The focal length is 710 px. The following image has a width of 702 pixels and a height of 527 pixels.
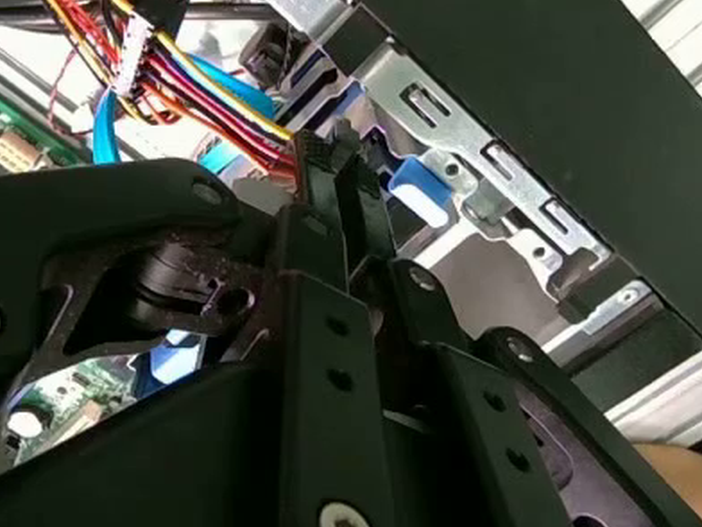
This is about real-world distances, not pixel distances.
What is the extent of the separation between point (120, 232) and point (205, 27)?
0.765 ft

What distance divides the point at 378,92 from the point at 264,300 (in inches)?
2.77

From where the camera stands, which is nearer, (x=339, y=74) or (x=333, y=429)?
(x=333, y=429)

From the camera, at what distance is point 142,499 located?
0.218 feet

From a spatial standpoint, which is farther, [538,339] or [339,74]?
[339,74]

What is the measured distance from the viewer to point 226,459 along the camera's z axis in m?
0.076

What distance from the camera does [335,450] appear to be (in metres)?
0.075

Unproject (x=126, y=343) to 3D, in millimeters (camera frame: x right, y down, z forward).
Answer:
(-36, 13, 111)

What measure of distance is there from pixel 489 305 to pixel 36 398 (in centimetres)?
27.8

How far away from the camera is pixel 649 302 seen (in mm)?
195

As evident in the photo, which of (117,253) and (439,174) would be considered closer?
(117,253)

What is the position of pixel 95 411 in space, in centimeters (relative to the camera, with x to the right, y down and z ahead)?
(-14.7, 8.5, 39.9)

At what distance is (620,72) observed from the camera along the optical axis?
0.508 feet

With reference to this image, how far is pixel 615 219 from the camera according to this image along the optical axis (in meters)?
0.175

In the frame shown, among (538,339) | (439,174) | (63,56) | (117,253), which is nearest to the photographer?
(117,253)

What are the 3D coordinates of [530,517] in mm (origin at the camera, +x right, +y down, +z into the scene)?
(20, 28, 81)

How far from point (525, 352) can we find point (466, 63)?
2.44 inches

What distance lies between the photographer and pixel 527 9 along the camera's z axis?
0.478ft

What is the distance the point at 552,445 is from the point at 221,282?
0.059m

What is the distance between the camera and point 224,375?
0.088 meters

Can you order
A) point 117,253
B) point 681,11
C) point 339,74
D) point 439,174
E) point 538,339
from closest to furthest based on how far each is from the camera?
point 117,253, point 439,174, point 538,339, point 339,74, point 681,11

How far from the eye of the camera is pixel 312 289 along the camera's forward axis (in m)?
0.100
